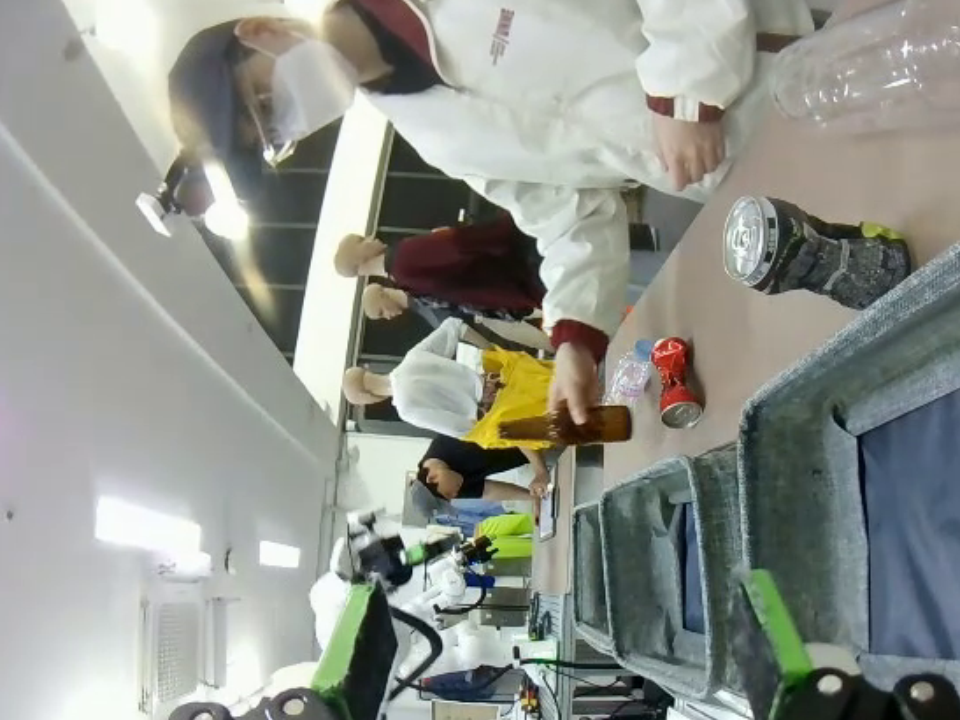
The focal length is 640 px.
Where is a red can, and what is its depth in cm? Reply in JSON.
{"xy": [680, 410], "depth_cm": 78.3}
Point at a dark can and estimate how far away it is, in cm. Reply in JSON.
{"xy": [781, 252], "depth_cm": 35.4}
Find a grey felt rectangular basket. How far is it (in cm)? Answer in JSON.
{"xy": [644, 538], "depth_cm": 79.8}
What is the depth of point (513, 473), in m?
3.377
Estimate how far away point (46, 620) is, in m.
1.636
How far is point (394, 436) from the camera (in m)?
5.568
